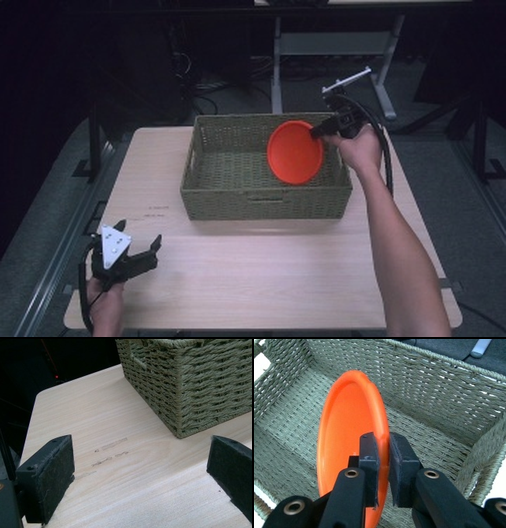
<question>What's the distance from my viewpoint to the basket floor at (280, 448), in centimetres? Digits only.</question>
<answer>31</answer>
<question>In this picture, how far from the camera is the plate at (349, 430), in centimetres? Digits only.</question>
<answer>20</answer>
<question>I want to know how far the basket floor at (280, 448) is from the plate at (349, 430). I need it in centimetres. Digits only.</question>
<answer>19</answer>
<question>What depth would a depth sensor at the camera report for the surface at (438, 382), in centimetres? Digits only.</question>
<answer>25</answer>
